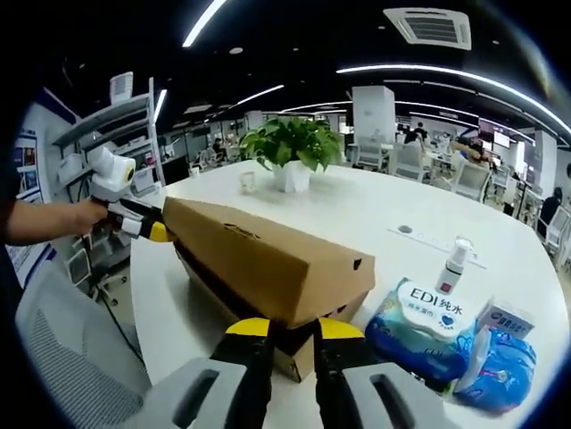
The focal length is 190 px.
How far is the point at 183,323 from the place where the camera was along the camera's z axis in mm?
235

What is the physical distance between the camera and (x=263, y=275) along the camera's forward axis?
0.108 m

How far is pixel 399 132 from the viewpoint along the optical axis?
475.2 centimetres

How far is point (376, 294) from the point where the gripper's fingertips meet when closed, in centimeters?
19.1

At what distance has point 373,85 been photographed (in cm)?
386.5

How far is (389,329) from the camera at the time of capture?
0.168 m

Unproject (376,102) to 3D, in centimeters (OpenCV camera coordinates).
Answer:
(231.6, -363.7, 410.3)

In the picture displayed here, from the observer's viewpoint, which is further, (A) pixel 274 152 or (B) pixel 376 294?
(A) pixel 274 152

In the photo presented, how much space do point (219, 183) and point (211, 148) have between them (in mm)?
5240

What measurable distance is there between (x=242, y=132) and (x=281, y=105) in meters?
1.687

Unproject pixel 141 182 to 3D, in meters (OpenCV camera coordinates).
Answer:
(-1.735, -0.536, 1.562)

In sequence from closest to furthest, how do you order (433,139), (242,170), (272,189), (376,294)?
(376,294) < (272,189) < (242,170) < (433,139)

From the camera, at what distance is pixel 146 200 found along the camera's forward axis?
0.951 metres

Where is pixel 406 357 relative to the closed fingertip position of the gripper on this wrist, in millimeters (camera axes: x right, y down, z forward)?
(116, 91, 23)

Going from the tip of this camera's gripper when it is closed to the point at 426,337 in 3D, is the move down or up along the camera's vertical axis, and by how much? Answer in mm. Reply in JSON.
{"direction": "down", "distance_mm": 55}

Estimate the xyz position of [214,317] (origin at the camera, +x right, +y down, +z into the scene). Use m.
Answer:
(-0.123, 0.135, 0.249)

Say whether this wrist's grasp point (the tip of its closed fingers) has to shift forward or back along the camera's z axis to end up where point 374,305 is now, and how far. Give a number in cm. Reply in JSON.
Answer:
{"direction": "forward", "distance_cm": 12.4}

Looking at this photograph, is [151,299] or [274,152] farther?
[274,152]

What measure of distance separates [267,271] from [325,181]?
78.7 cm

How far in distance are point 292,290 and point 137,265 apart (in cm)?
50.0

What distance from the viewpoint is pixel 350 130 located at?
5.113m

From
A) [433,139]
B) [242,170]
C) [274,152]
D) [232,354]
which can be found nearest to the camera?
[232,354]

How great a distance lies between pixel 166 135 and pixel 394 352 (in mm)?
7373

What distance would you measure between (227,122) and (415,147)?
6303 millimetres

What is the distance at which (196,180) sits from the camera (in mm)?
1214

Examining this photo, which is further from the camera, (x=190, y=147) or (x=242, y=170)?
(x=190, y=147)

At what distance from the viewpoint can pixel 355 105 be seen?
4.534m
